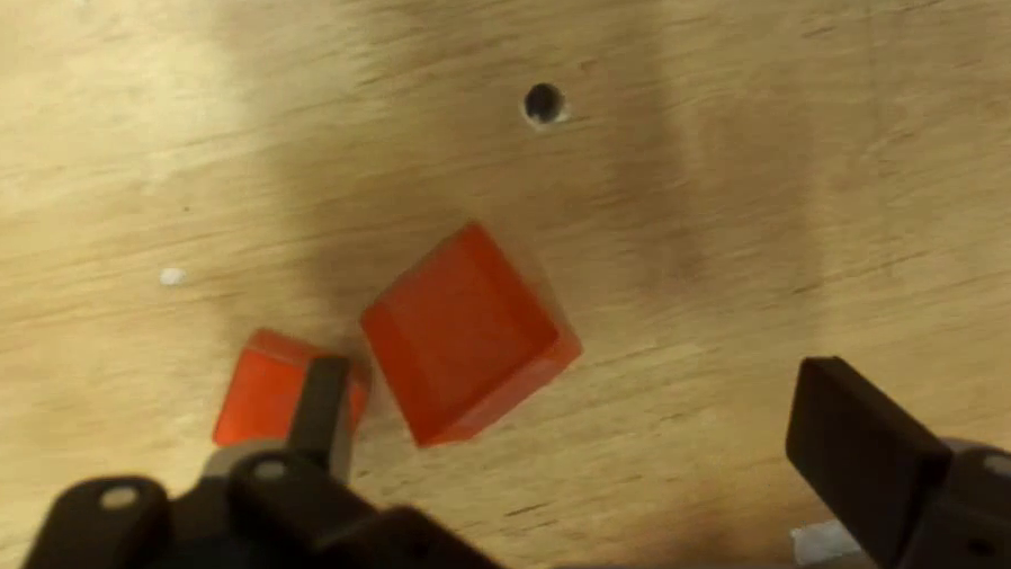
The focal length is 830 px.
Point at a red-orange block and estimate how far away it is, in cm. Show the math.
Pixel: (470, 343)
Edge pixels: (391, 390), (528, 287)
Size in the image = sqrt((528 - 391)^2 + (390 - 287)^2) = 171 px
Physical size ≈ 4.0 cm
Depth = focal length * physical size / size in the image = 830 * 4.0 / 171 = 19.4 cm
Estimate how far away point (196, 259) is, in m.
0.209
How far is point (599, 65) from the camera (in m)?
0.199
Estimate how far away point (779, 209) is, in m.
0.211
